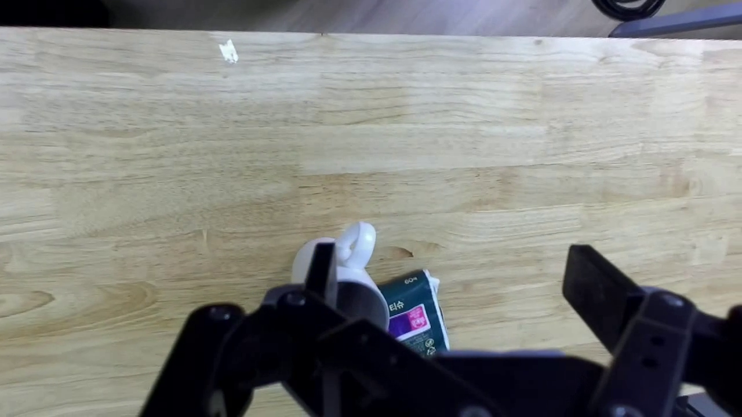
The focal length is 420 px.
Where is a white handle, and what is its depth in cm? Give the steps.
Pixel: (354, 258)
Endpoints: (348, 267), (361, 221)
Apparent size = √((361 - 348)² + (267 - 221)²) = 48 px
Real size ≈ 4.1 cm
Depth = focal length × real size / apparent size = 420 × 4.1 / 48 = 35.9 cm
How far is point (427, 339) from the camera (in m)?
0.497
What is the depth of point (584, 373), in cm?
9.1
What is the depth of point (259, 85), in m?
0.412
